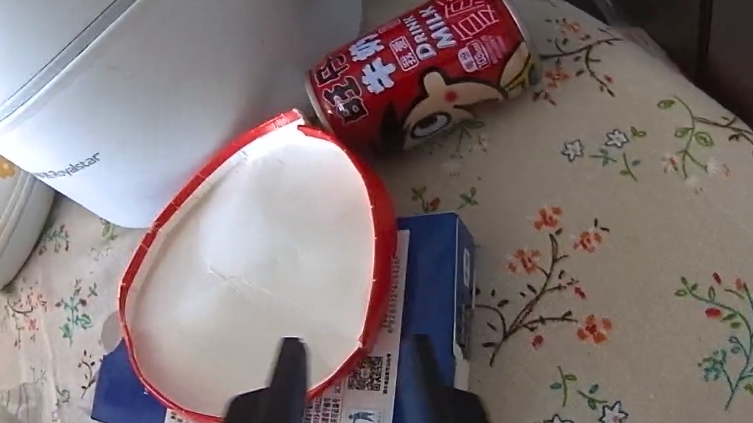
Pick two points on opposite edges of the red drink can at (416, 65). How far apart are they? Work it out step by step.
True span ≈ 4.6 cm
Endpoints: (392, 19), (449, 126)
Apparent span = √((449 − 392)² + (126 − 19)²) = 121 px
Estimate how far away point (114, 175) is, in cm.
19.9
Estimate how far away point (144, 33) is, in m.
0.154
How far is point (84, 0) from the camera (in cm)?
13.5
